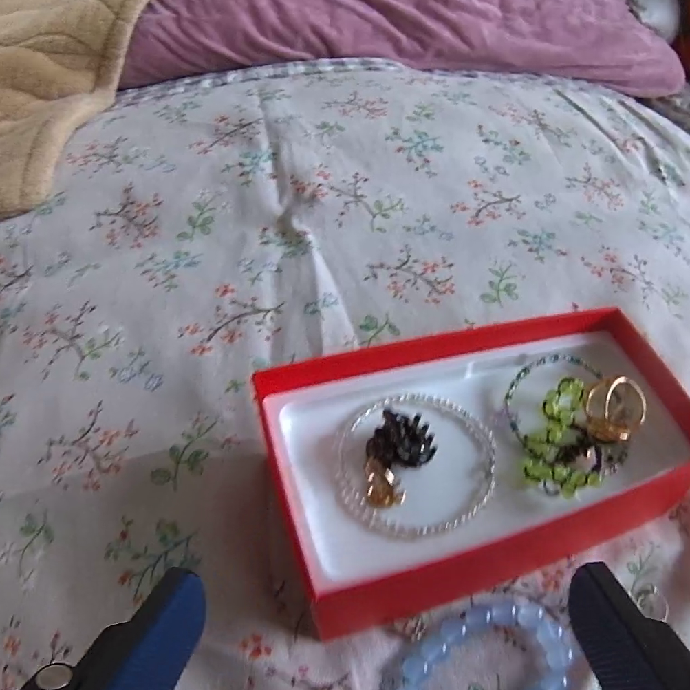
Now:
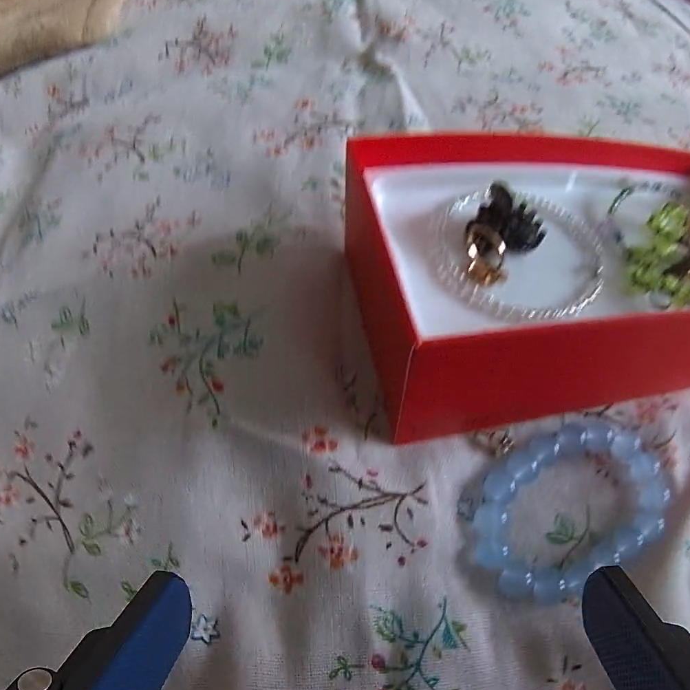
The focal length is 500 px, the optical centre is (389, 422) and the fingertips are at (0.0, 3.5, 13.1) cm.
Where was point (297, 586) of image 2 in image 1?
out of view
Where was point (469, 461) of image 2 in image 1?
[387, 648]
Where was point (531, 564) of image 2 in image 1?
out of view
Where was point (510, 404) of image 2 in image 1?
[416, 605]
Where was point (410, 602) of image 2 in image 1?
out of view
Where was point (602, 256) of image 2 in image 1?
[496, 453]
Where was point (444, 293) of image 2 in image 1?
[347, 519]
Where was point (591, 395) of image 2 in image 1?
[494, 578]
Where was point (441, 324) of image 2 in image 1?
[343, 558]
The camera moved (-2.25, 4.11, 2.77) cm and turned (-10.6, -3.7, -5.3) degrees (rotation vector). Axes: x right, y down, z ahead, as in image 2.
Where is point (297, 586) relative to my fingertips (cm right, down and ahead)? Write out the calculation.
Match in image 1: out of view, so can't triangulate
Depth ~ 14.2 cm
Right of the camera ~ -2.8 cm
Down from the camera ~ 4.9 cm
From the fingertips = (right, down, depth) - fingertips = (-2.8, 4.9, 14.2) - (0.0, 3.5, 13.1) = (-2.8, 1.4, 1.1) cm
Would closing now pinch that exact spot? maybe
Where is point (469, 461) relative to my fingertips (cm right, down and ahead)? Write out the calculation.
Match in image 1: (387, 648)
Lens distortion: too large to triangulate
Depth ~ 16.6 cm
Right of the camera = (x - centre x) * depth / focal length = (469 - 389) * 16.6 / 500 = 2.7 cm
Down from the camera = (y - centre y) * depth / focal length = (461 - 422) * 16.6 / 500 = 1.3 cm
From the fingertips = (right, down, depth) - fingertips = (2.7, 1.3, 16.6) - (0.0, 3.5, 13.1) = (2.7, -2.2, 3.5) cm
Would closing now pinch that exact spot? no
